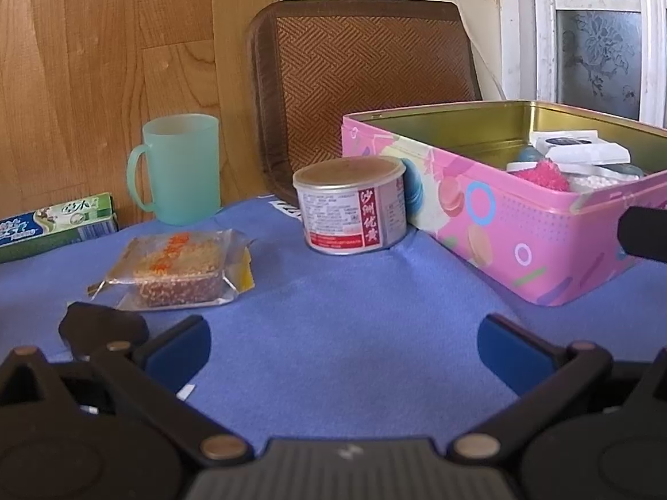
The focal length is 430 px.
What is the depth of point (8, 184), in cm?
37.5
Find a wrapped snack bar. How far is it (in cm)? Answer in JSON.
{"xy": [176, 270], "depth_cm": 24.3}
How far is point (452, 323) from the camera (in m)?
0.218
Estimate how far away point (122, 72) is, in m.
0.414
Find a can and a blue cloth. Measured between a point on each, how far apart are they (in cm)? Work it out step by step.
Can: pixel (351, 212), depth ≈ 29.5 cm
Blue cloth: pixel (340, 313), depth ≈ 23.6 cm
Offset across the image ≈ 5.7 cm
Depth offset = 29.5 − 23.6 = 5.9 cm
Straight-line distance = √(offset across the image² + depth offset²) = √(5.7² + 5.9²) = 8.2 cm
